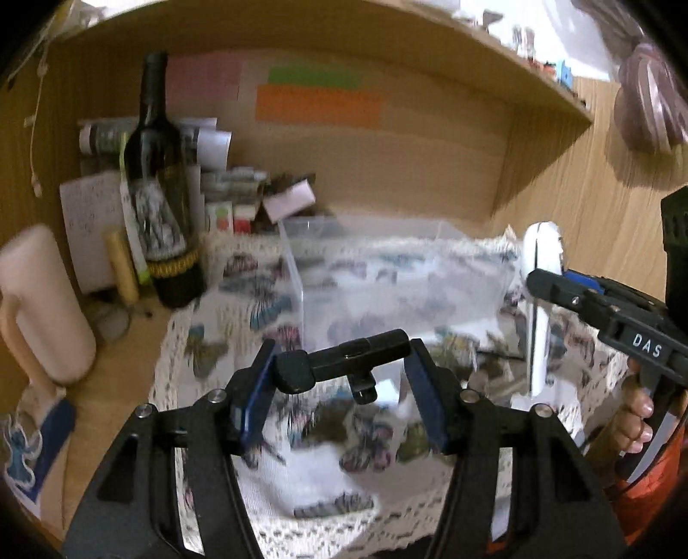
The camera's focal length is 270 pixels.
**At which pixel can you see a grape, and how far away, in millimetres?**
No grape in view, so I can't say.

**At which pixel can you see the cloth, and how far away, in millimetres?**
(207, 344), 229 mm

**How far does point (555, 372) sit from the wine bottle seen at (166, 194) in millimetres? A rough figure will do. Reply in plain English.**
A string stretched from the wine bottle seen at (166, 194) to point (555, 372) would measure 471 mm.

